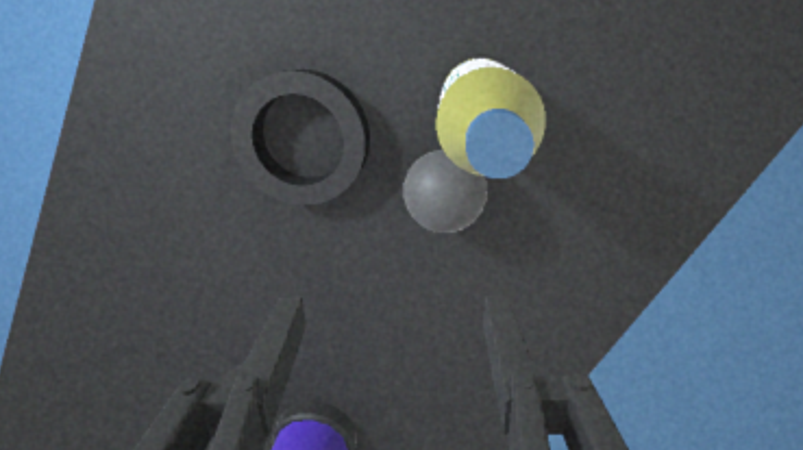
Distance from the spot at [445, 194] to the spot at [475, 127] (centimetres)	13.5
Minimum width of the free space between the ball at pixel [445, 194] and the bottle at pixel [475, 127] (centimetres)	1.2
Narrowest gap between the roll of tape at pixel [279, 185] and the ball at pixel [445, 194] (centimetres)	3.8
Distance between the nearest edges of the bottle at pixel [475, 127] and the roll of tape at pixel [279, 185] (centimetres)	6.5
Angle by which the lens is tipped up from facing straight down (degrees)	24
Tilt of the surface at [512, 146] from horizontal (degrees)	0
